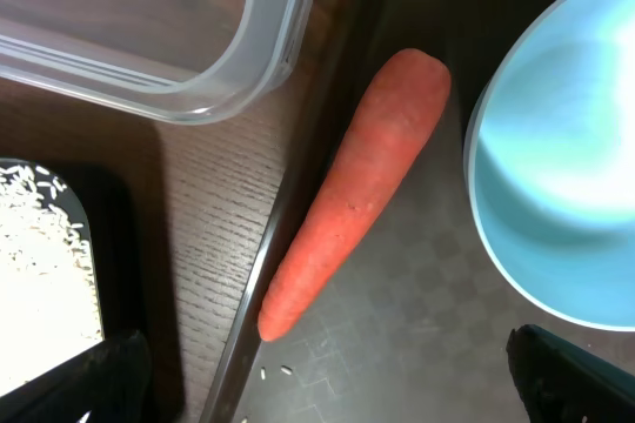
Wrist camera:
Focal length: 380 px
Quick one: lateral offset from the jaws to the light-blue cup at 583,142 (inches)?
right: 4.3 inches
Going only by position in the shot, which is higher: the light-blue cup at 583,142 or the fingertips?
the light-blue cup at 583,142
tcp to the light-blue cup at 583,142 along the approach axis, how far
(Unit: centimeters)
8.9 centimeters
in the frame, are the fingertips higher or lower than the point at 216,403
higher
